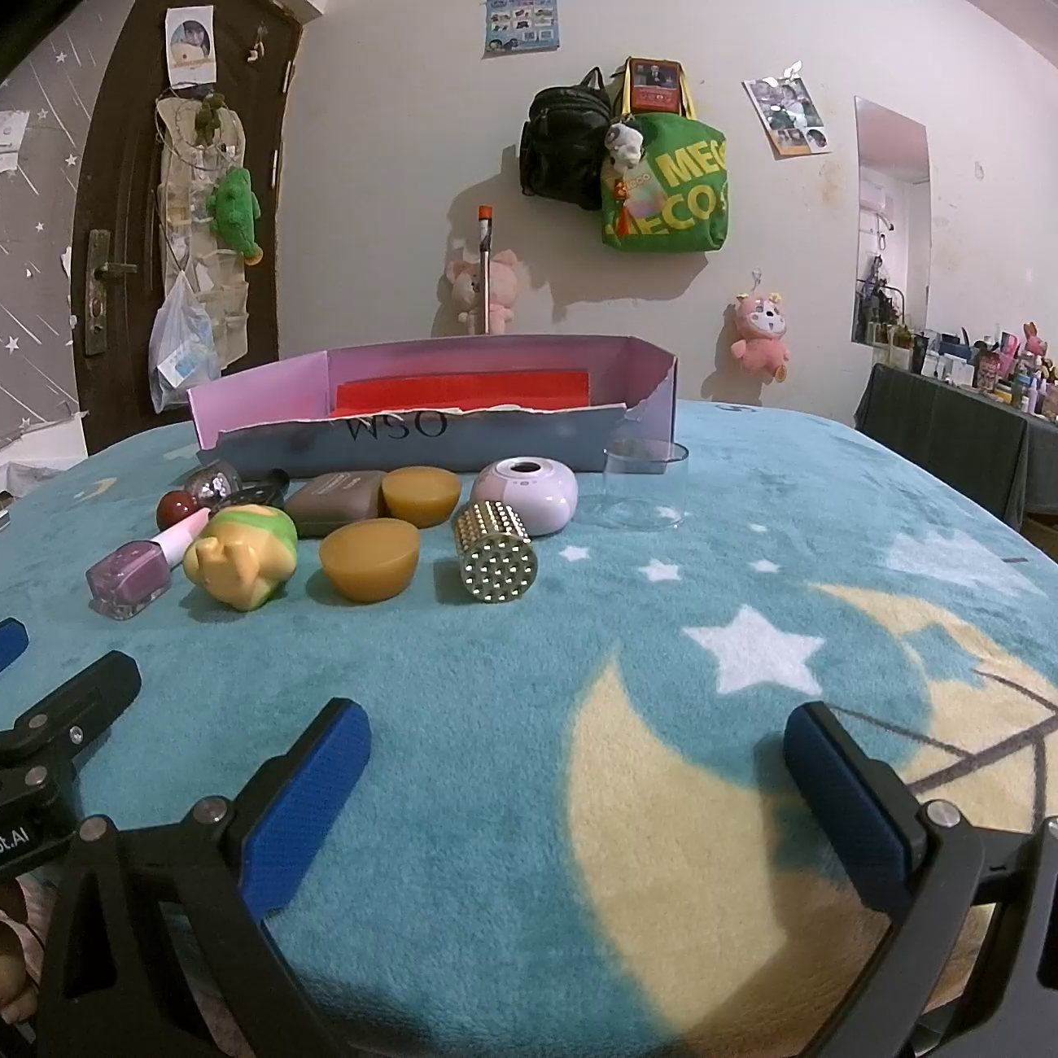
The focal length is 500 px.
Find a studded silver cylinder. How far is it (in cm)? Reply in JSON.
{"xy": [496, 556], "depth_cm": 15.9}
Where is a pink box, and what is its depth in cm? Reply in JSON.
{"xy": [248, 409], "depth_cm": 31.6}
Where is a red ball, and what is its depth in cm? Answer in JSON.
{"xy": [176, 504], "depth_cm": 19.8}
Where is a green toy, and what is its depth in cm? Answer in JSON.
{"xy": [234, 207], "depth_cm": 72.9}
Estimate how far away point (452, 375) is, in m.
0.448
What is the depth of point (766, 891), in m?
0.076
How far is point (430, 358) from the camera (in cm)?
44.2
